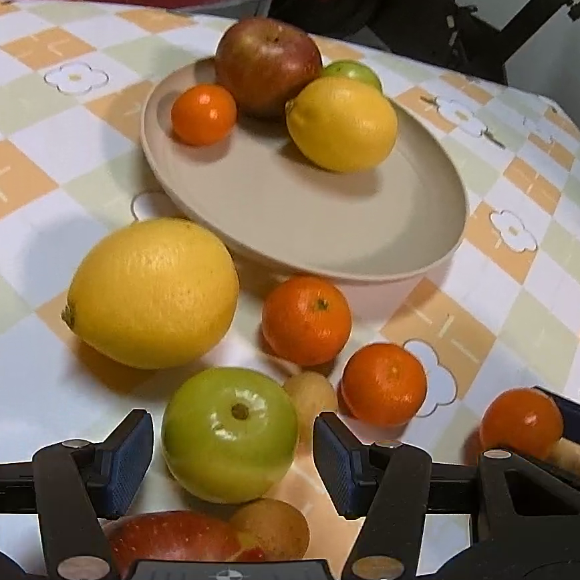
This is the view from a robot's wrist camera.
Tell me if the lemon located at (153, 297) would slide into a 10 cm opening without touching the sides. Reply YES or NO. Answer: YES
Is it the green apple located at (227, 420) or the beige plate that's farther from the camera? Answer in a sentence. Answer: Of the green apple located at (227, 420) and the beige plate, the one sitting further away is the beige plate.
Distance of the red apple located at (264, 61) relative to the lemon located at (153, 297)? Report lengths in cm. Answer in a sentence. Answer: Measured in 3D, the distance from the lemon located at (153, 297) to the red apple located at (264, 61) is 17.4 cm.
Between the red apple located at (264, 61) and the lemon located at (153, 297), what's closest to the camera? Answer in a sentence. Answer: For the red apple located at (264, 61) versus the lemon located at (153, 297), closer to the camera is the lemon.
